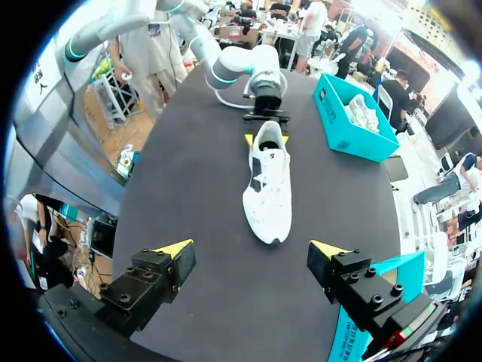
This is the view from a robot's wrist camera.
With a barrier placed midway between the shoebox located at (347, 137) and the black insole located at (266, 145), which side of it in the image, right or left, would the arm reach to grab the shoebox located at (347, 137)? Format: JSON
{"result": "right"}
If an object sitting exactly at the photo's centre swapped places with the shoebox located at (347, 137), which way would that object move, left or right? Format: JSON
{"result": "right"}
